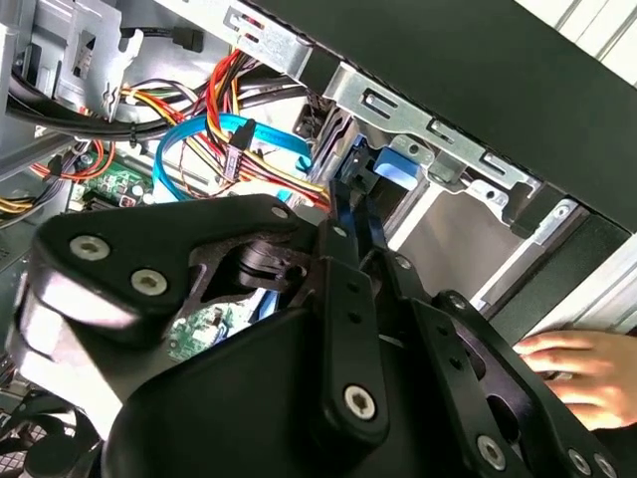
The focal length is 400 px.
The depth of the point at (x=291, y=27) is 0.116 m.
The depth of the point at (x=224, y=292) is 0.104 m.
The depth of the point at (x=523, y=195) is 0.144 m.
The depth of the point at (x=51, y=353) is 0.072 m.
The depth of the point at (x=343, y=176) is 0.159 m.
